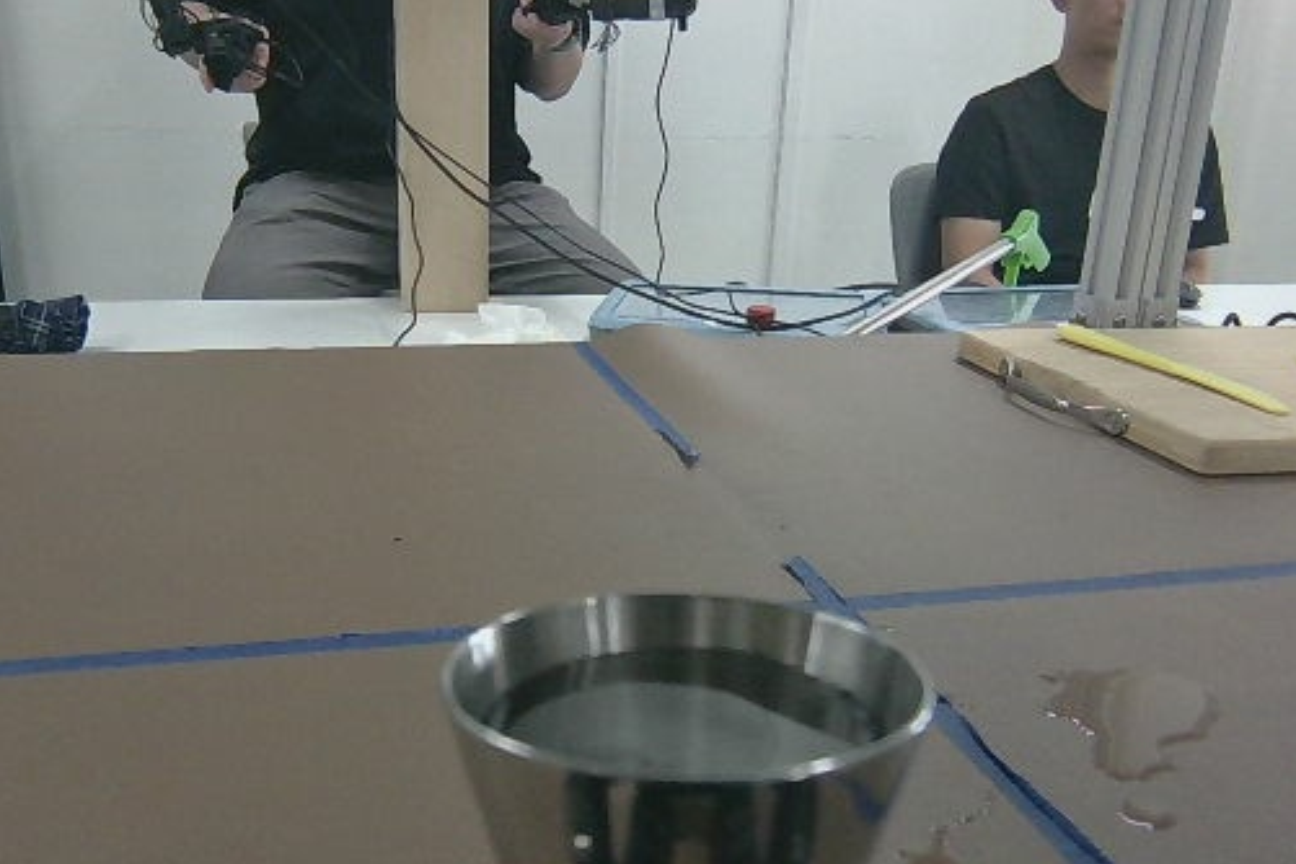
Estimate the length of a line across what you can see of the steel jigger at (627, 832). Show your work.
True span ≈ 5.3 cm
Endpoints: (487, 832), (880, 832)
Span in pixels = 880 - 487 = 393 px
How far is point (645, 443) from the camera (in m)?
0.589
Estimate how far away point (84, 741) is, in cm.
32.6
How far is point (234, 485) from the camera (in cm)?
51.9
